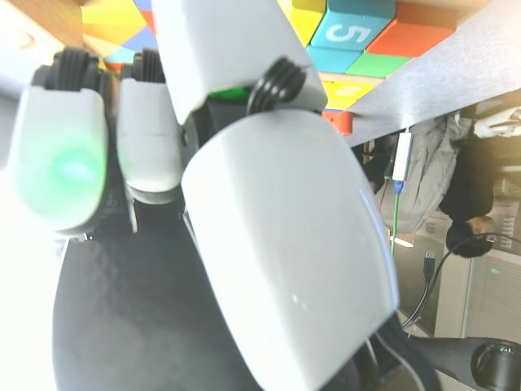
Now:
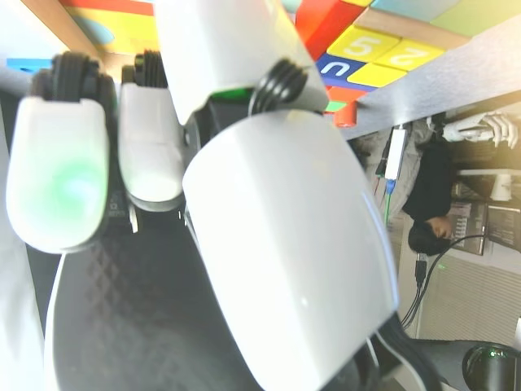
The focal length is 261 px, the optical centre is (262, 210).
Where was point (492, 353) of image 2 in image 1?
[500, 350]
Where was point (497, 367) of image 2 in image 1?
[505, 364]
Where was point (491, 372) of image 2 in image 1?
[499, 369]
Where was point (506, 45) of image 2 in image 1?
[455, 65]
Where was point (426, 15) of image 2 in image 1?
[337, 71]
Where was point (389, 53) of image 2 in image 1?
[331, 91]
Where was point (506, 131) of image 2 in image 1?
out of view
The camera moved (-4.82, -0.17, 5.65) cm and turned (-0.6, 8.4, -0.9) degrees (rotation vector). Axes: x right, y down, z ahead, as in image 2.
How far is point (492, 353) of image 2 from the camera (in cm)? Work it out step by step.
Match in image 1: (500, 350)
Lens distortion: too large to triangulate
Estimated depth: about 40.1 cm
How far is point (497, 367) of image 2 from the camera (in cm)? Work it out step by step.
Match in image 1: (505, 364)
Lens distortion: too large to triangulate
Estimated depth: about 38.5 cm
